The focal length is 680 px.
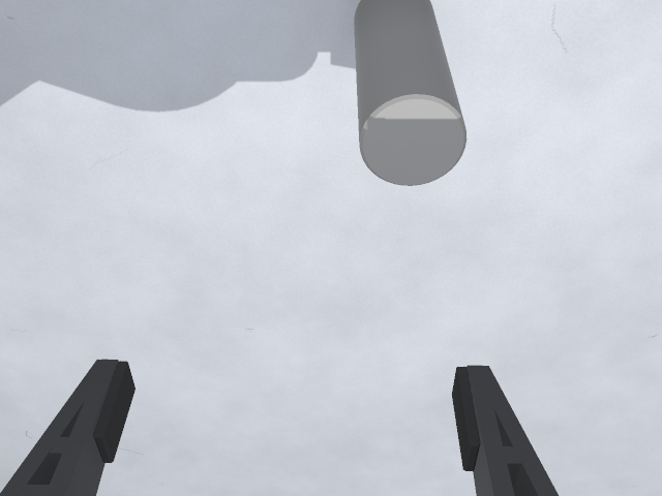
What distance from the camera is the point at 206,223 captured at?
28.4 cm

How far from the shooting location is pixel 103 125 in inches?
9.98

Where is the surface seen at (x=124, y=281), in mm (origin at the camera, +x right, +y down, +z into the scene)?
(-94, 15, 306)

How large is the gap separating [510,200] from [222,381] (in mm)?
175

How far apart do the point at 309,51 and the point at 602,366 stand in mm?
219

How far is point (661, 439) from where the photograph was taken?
382 millimetres

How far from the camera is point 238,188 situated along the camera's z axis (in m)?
0.272

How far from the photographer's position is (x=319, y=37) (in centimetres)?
23.1

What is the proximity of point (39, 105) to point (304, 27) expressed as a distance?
10.3cm

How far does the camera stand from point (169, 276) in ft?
0.998

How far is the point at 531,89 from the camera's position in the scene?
24.3 centimetres

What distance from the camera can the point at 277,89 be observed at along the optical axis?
243 millimetres

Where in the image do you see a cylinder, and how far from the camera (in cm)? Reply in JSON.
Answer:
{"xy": [405, 93], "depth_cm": 16.1}

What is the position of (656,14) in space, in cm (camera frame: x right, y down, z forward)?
(10.6, -7.6, 22.5)

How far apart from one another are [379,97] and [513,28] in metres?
0.088
